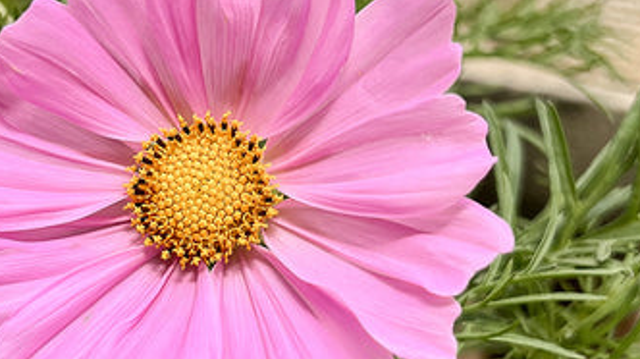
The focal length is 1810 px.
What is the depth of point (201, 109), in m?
0.219
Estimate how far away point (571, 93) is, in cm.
32.3
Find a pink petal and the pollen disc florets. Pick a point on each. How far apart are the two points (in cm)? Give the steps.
Pink petal: at (400, 242), depth ≈ 20.2 cm
Pollen disc florets: at (201, 190), depth ≈ 21.2 cm
Gap in the image plane ≈ 2.3 cm
Depth gap = 21.2 - 20.2 = 1.0 cm
Distance = √(gap in the image plane² + depth gap²) = √(2.3² + 1.0²) = 2.5 cm
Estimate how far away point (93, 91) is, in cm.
21.4
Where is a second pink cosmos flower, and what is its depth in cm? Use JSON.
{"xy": [207, 188], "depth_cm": 21.1}
